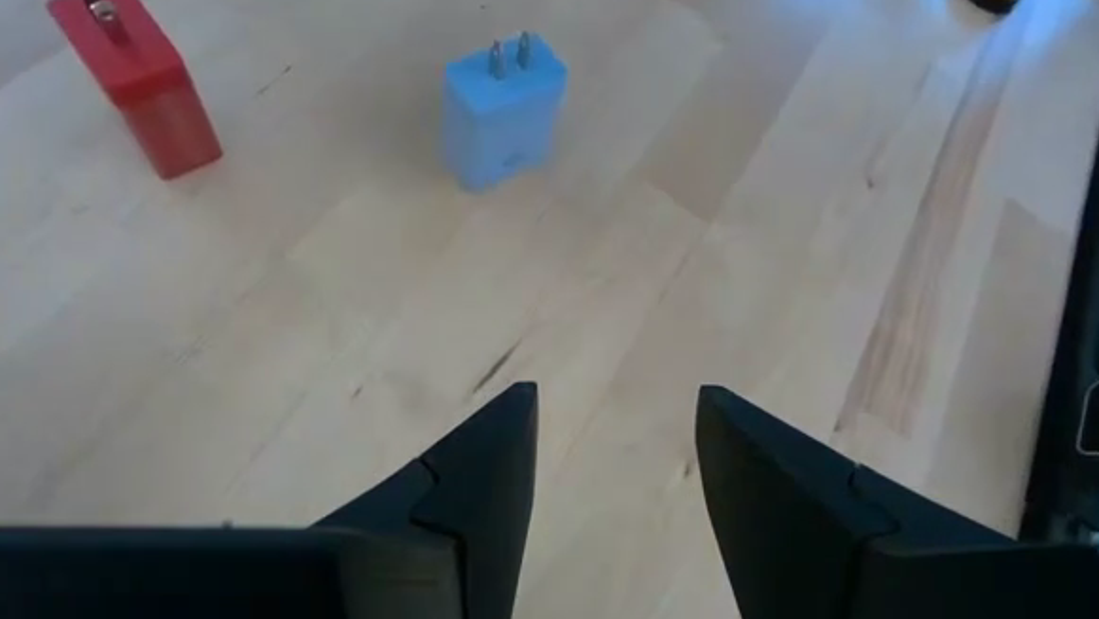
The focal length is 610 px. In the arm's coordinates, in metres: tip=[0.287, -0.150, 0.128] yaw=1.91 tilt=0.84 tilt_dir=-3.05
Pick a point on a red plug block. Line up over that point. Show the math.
Red plug block: at (125, 50)
Spot straight below the gripper: (491, 511)
Error right in the picture ≈ -0.144 m
Error up in the picture ≈ 0.142 m
Picture right, in the arm's axes = (cos(yaw), sin(yaw)) = (cos(1.91), sin(1.91)) = (-0.333, 0.943)
Picture up, in the arm's axes = (-sin(yaw), cos(yaw)) = (-0.943, -0.333)
Move = error right · picture right + error up · picture up = -0.144 · (-0.333, 0.943) + 0.142 · (-0.943, -0.333) = (-0.086, -0.183) m
New position = tip + move = (0.287, -0.150) + (-0.086, -0.183) = (0.201, -0.333) m
Length of the move = √((-0.086)² + (-0.183)²) = 0.202 m
Lined up to begin with (within 0.02 m)? 0.202 ≥ 0.02, so no
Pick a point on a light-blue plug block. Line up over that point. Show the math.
Light-blue plug block: at (500, 110)
Spot straight below the gripper: (491, 511)
Error right in the picture ≈ -0.012 m
Error up in the picture ≈ 0.142 m
Picture right, in the arm's axes = (cos(yaw), sin(yaw)) = (cos(1.91), sin(1.91)) = (-0.333, 0.943)
Picture up, in the arm's axes = (-sin(yaw), cos(yaw)) = (-0.943, -0.333)
Move = error right · picture right + error up · picture up = -0.012 · (-0.333, 0.943) + 0.142 · (-0.943, -0.333) = (-0.130, -0.059) m
New position = tip + move = (0.287, -0.150) + (-0.130, -0.059) = (0.157, -0.209) m
Length of the move = √((-0.130)² + (-0.059)²) = 0.143 m
Lined up to begin with (within 0.02 m)? 0.143 ≥ 0.02, so no
